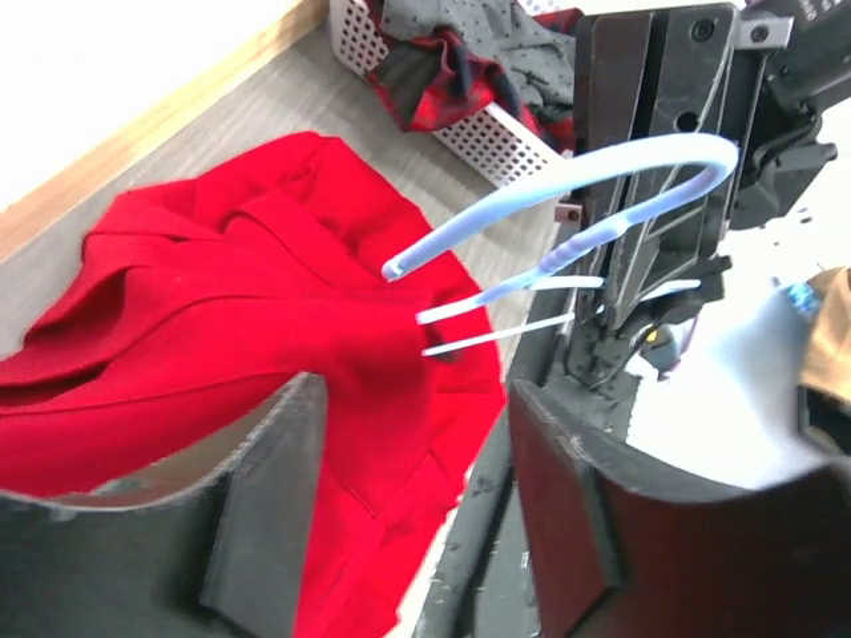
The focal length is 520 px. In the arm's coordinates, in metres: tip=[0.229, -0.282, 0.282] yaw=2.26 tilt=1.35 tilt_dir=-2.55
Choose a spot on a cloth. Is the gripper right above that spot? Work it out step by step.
Cloth: pixel (229, 282)
Spot straight below the gripper: (274, 498)
Error right in the image ≈ -0.054 m
Error up in the image ≈ 0.129 m
Image right, in the arm's axes = (cos(yaw), sin(yaw)) = (cos(2.26), sin(2.26)) = (-0.636, 0.772)
Image up, in the arm's axes = (-sin(yaw), cos(yaw)) = (-0.772, -0.636)
Move = error right · image right + error up · image up = -0.054 · (-0.636, 0.772) + 0.129 · (-0.772, -0.636) = (-0.065, -0.124) m
New position = tip + move = (0.229, -0.282) + (-0.065, -0.124) = (0.164, -0.406) m
Distance to move = √((-0.065)² + (-0.124)²) = 0.140 m
Lined up (within 0.02 m)? 0.140 ≥ 0.02, so no
